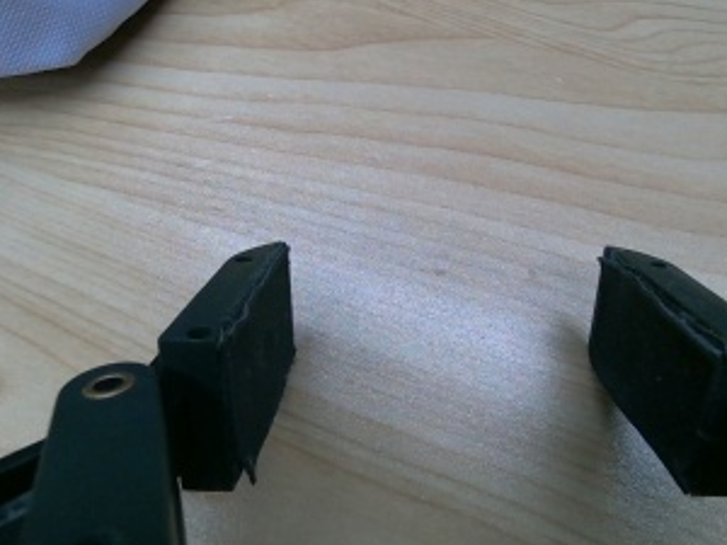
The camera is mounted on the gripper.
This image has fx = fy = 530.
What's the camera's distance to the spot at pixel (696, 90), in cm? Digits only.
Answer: 13.6
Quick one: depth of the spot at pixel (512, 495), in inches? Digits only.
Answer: 3.6
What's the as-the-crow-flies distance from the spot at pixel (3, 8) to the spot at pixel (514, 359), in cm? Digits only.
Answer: 13.7
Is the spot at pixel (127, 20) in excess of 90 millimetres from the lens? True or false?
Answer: true
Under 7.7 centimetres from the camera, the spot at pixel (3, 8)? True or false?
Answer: false
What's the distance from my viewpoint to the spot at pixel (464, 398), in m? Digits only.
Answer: 0.101
